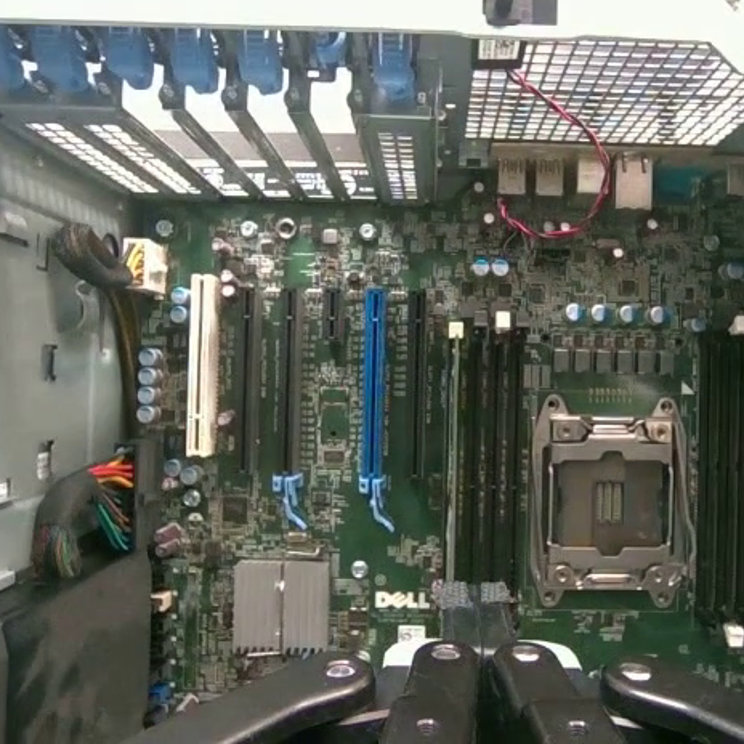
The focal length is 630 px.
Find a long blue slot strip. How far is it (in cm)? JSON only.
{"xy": [372, 486], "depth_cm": 29.8}
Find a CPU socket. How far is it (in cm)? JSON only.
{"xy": [608, 475], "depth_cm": 30.9}
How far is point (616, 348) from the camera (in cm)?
31.3
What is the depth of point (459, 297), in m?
0.313
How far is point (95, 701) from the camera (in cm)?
23.9
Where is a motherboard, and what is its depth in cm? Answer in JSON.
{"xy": [404, 403], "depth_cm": 31.1}
